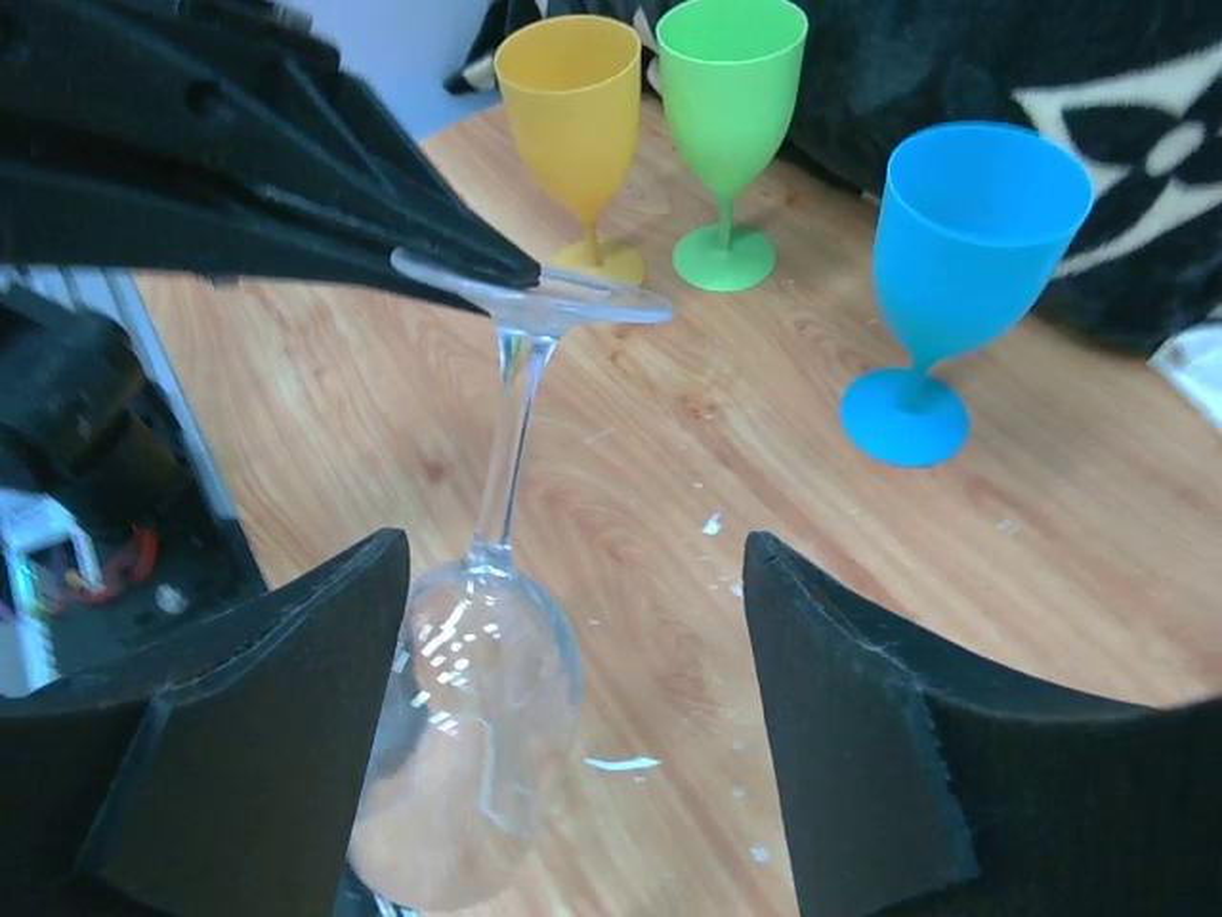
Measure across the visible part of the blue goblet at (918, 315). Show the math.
True span ≈ 18.3 cm
Opposite edges: (852, 440), (1020, 128)
Span in the image = sqrt((1020 - 852)^2 + (440 - 128)^2) = 354 px
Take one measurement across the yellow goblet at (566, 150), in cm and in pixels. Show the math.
True span ≈ 6.8 cm
Opposite edges: (519, 151), (634, 149)
Span in the image = sqrt((634 - 519)^2 + (151 - 149)^2) = 115 px
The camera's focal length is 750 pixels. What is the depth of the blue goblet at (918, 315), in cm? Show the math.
Depth = focal length * true span / span in the image = 750 * 18.3 / 354 = 38.8 cm
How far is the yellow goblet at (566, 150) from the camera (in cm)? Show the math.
Depth = focal length * true span / span in the image = 750 * 6.8 / 115 = 44.3 cm
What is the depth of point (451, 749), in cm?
19.6
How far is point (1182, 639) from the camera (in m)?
0.36
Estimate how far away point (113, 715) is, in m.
0.06
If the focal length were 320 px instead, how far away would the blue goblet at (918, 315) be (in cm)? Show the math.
Depth = focal length * true span / span in the image = 320 * 18.3 / 354 = 16.5 cm
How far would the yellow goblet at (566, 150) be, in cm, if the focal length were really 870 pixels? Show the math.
Depth = focal length * true span / span in the image = 870 * 6.8 / 115 = 51.4 cm
